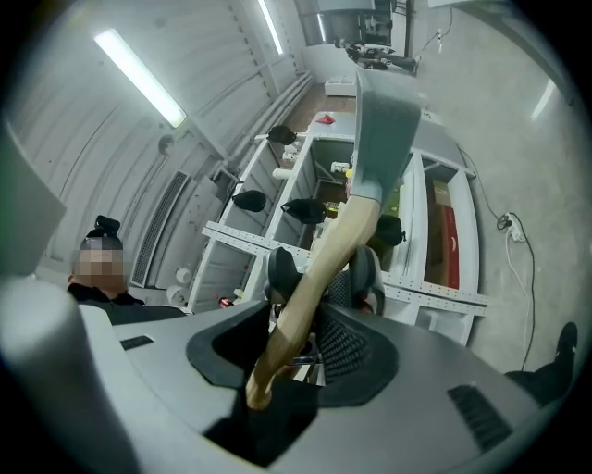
Along the viewing direction, how far away is the spot at (x=314, y=145)?
(a) 246 centimetres (b) 112 centimetres
b
Along the viewing direction, how far away is the spot at (x=215, y=144)?
(a) 147 centimetres (b) 75 centimetres (c) 287 centimetres (d) 561 centimetres
a
Along the viewing direction, how far away is the spot at (x=289, y=196)?
(a) 47 centimetres (b) 92 centimetres (c) 180 centimetres (d) 351 centimetres
b
Along the viewing direction, how far away is the spot at (x=238, y=114)?
(a) 180 centimetres (b) 117 centimetres
a
Along the viewing direction, how far away is the spot at (x=300, y=252)?
(a) 76 centimetres (b) 109 centimetres (c) 54 centimetres
a
